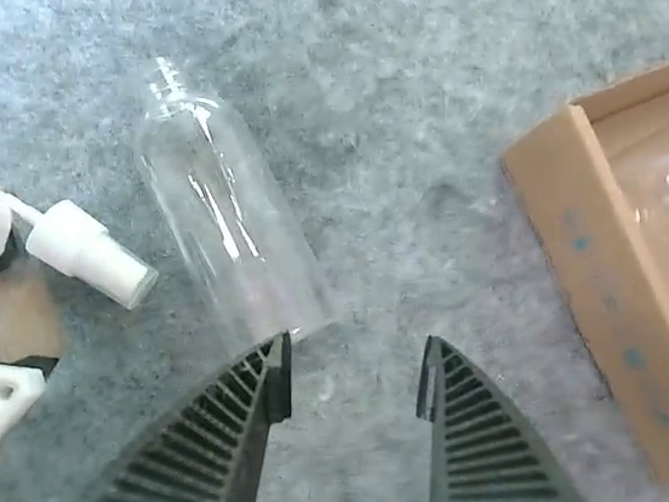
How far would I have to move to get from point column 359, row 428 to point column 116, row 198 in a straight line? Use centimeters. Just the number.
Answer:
12.9
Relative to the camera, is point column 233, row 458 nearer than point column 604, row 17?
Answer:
yep
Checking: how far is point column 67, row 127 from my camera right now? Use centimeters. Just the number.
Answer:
22.0
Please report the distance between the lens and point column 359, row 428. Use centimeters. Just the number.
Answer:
20.6
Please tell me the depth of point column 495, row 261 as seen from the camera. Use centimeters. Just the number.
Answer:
22.7
